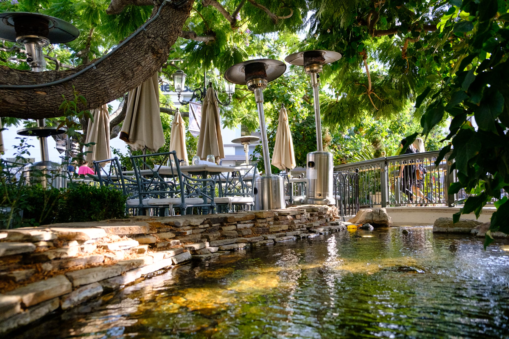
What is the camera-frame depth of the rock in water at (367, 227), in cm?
782.0
